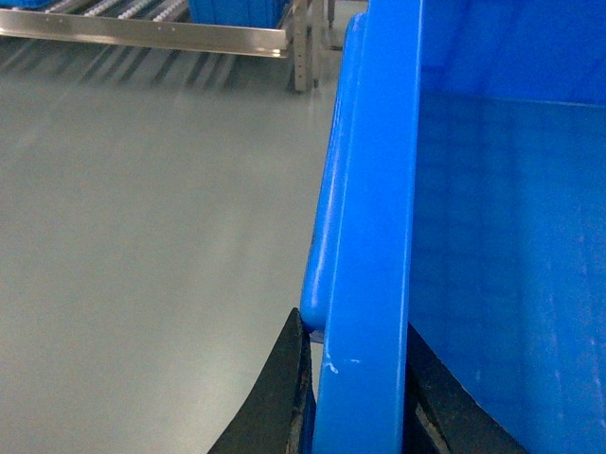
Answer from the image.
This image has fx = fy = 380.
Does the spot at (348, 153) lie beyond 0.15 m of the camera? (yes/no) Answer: No.
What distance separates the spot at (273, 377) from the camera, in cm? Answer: 7.4
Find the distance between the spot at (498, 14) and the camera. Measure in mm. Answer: 231
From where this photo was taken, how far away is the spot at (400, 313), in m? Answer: 0.068
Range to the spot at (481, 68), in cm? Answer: 26.3
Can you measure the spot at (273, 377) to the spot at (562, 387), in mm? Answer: 208
